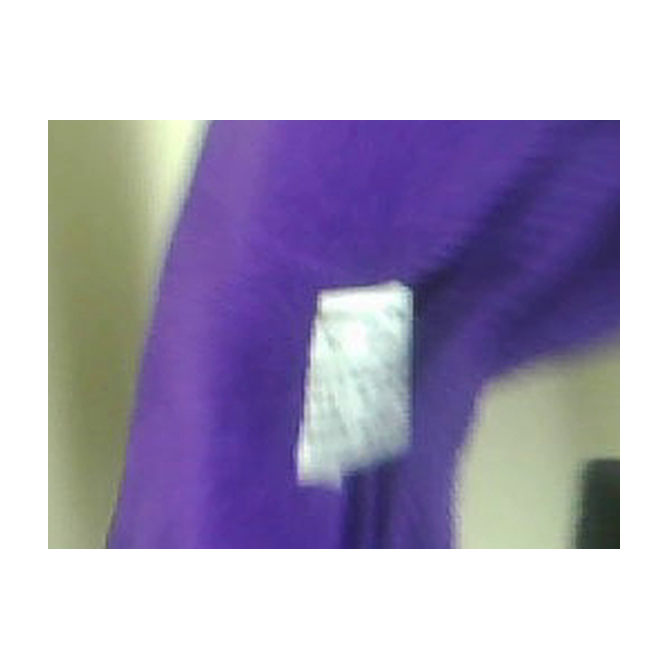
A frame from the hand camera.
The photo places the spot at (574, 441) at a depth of 366 millimeters.
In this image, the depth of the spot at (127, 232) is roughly 371 millimeters.
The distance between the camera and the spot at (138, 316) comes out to 369 millimeters.
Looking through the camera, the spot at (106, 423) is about 367 millimeters away.
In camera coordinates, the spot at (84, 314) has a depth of 369 millimeters.
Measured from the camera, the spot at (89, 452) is 366 millimeters away.
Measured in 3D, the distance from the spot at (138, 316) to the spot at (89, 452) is 39 millimeters.
